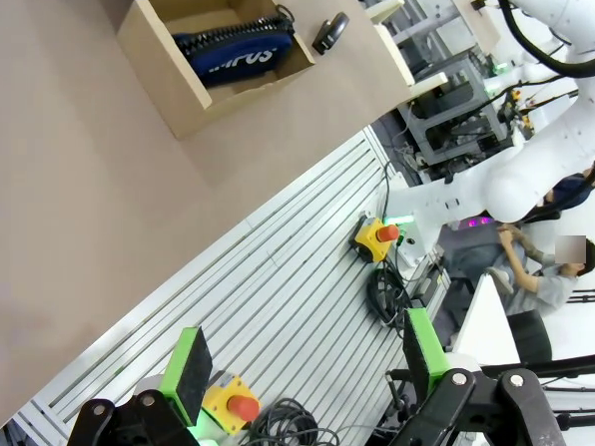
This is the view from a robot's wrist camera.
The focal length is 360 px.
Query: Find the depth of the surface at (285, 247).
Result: Maybe 28.5 in.
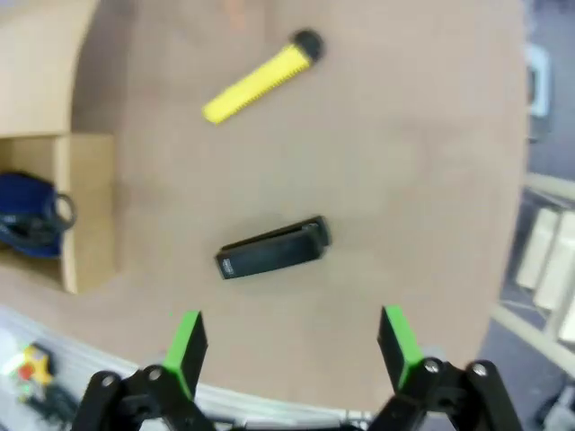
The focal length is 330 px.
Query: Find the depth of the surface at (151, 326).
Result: Maybe 15.6 in.
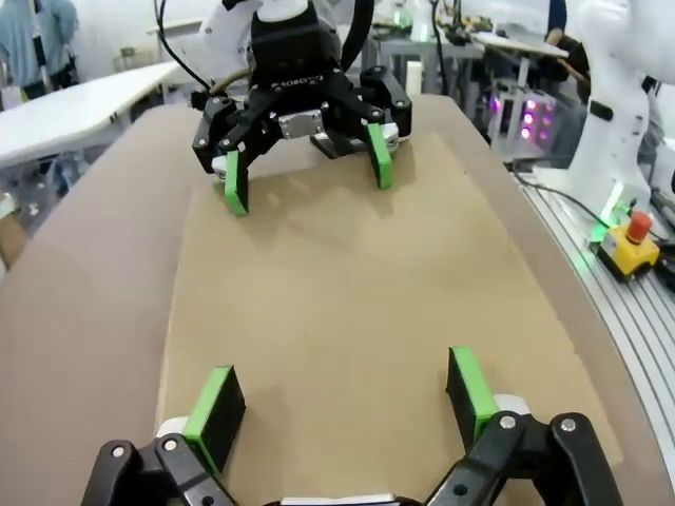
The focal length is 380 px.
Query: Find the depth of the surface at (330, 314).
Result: Maybe 6.7 in.
